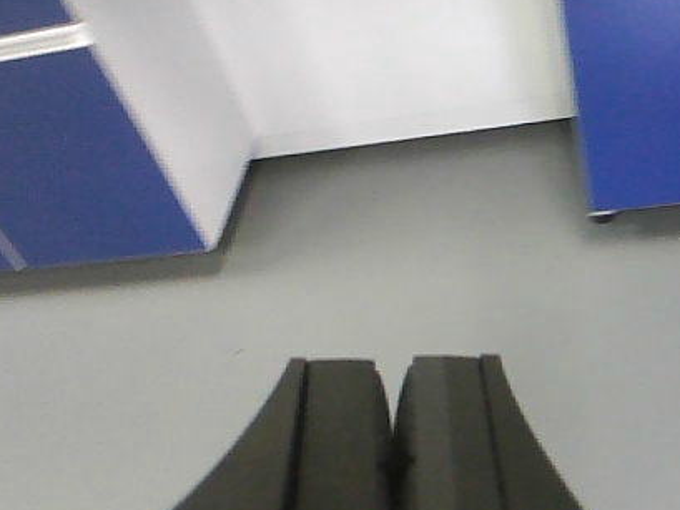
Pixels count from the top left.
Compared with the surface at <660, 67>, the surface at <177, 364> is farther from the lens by 0.35 metres.
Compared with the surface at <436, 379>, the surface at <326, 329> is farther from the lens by 1.24 metres.
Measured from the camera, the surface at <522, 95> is 1.53 metres away.
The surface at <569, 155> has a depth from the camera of 1.49 metres.
